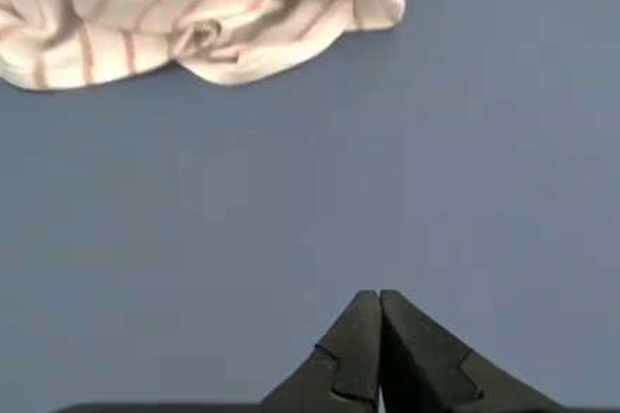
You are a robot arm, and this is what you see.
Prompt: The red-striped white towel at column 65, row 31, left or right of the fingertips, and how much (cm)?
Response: Best guess: 21.9 cm left.

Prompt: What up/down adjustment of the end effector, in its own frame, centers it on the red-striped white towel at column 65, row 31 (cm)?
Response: Move the gripper 7.7 cm up.

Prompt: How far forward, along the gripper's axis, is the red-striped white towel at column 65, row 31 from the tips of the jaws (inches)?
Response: 10.8 in forward.

